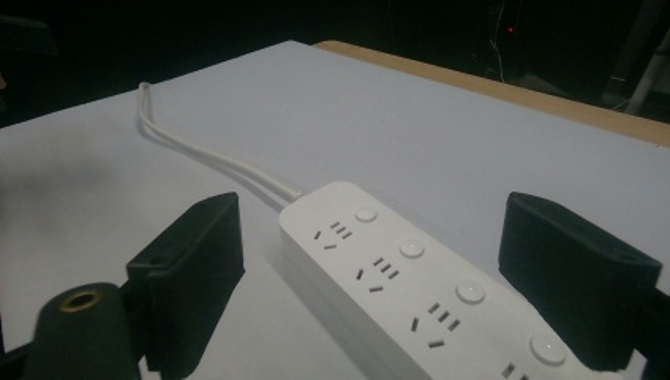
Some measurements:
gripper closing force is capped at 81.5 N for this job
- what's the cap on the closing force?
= 81.5 N
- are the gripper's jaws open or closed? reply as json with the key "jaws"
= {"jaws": "open"}
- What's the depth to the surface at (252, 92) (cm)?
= 49.3
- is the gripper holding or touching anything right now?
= doesn't look like it
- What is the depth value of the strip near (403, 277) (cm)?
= 19.5
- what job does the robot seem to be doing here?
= probably reaching for the power strip
